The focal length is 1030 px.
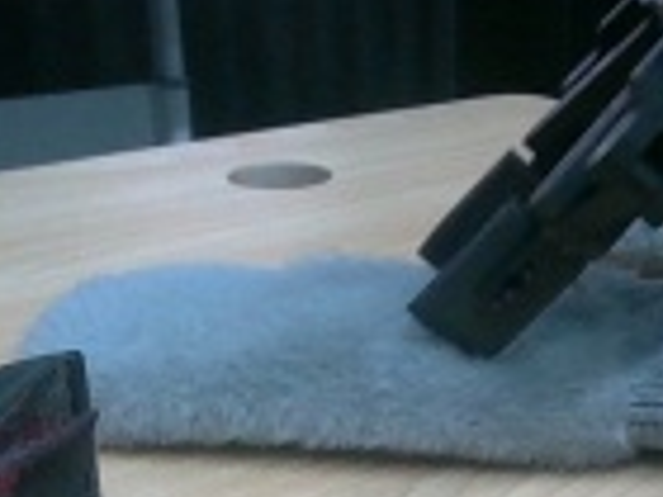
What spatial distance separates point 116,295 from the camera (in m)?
0.30

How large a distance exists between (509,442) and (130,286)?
0.393 feet

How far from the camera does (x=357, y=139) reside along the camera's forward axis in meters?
0.59

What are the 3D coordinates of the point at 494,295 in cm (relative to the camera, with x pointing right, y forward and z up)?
(4.0, 24.8, -1.2)

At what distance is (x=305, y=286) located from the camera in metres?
0.29

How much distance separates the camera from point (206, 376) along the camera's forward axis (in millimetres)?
262

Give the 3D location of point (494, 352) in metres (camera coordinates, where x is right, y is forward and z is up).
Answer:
(0.041, 0.253, -0.026)

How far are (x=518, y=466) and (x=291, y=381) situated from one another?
0.200 feet

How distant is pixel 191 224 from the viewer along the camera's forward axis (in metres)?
0.45

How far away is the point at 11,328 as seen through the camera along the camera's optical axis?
1.142 feet

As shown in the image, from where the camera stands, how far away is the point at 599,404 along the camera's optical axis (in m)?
0.24

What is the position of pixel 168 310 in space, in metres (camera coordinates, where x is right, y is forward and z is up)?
(-0.043, 0.288, -0.017)

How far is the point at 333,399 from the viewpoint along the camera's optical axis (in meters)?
0.26

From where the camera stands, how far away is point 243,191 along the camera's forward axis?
497 millimetres

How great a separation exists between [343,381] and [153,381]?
4.7 cm
